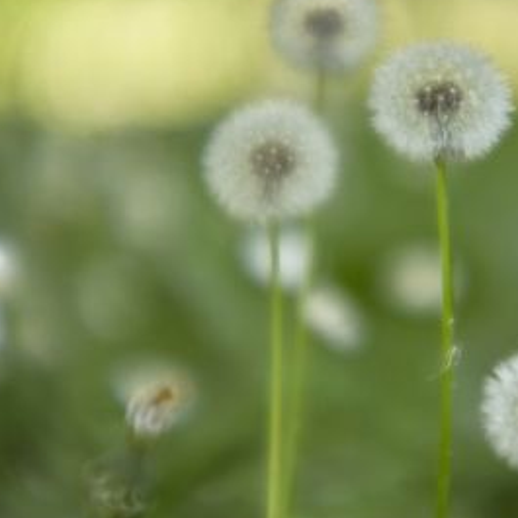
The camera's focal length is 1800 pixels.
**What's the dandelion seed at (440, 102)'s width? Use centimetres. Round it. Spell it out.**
five centimetres

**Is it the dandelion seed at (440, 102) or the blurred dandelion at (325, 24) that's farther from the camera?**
the blurred dandelion

